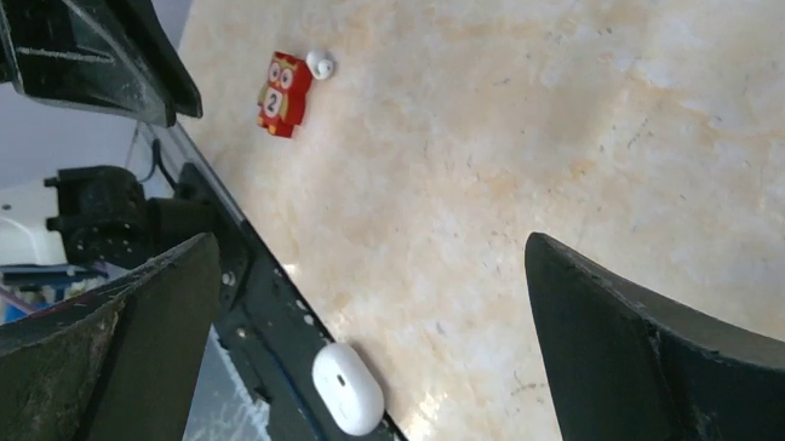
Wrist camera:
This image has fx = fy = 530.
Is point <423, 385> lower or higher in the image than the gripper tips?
Lower.
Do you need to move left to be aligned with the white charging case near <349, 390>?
Yes.
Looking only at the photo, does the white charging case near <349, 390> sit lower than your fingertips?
Yes.
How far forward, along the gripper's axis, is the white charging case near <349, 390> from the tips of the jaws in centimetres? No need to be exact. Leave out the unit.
3
